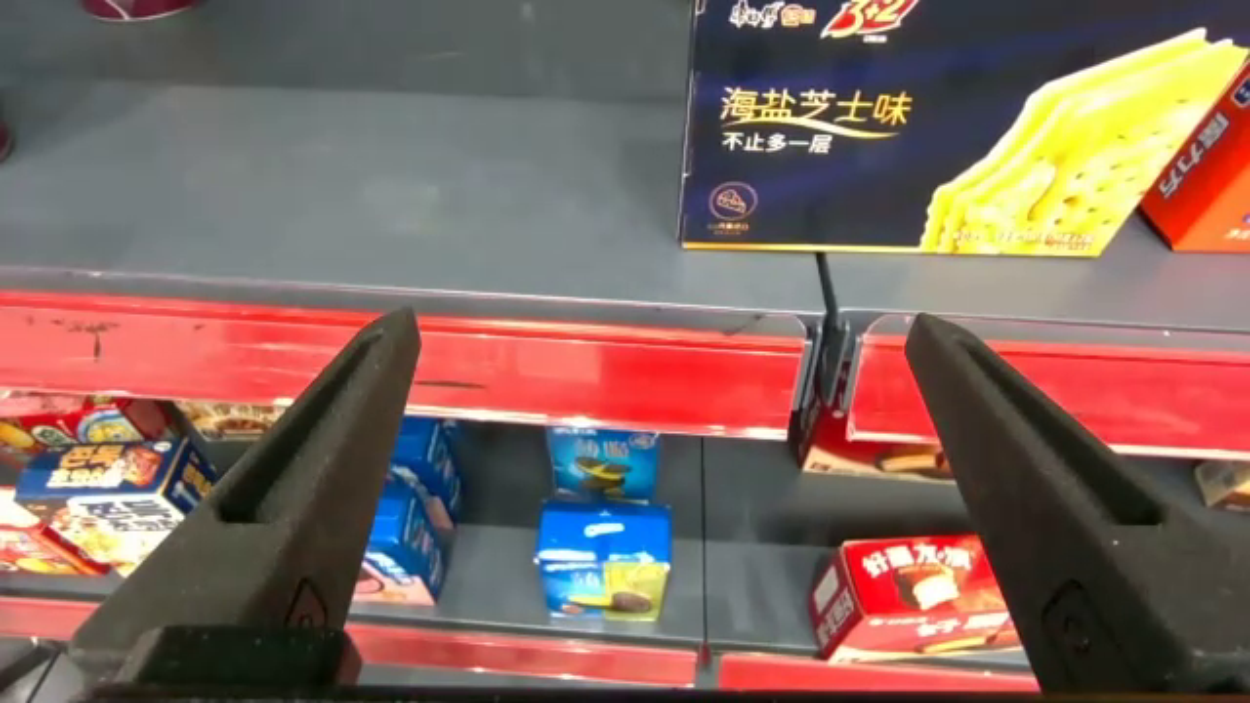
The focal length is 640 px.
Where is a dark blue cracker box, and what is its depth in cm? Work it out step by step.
Location: (606, 543)
Edges: (535, 559), (668, 563)
Apparent size = sqrt((668 - 535)**2 + (563 - 559)**2) = 133 px
Physical size ~ 9.8 cm
Distance from the camera = focal length * physical size / apparent size = 640 * 9.8 / 133 = 47.2 cm
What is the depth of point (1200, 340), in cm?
22.6
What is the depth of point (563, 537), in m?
0.474
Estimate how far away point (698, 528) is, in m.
0.623
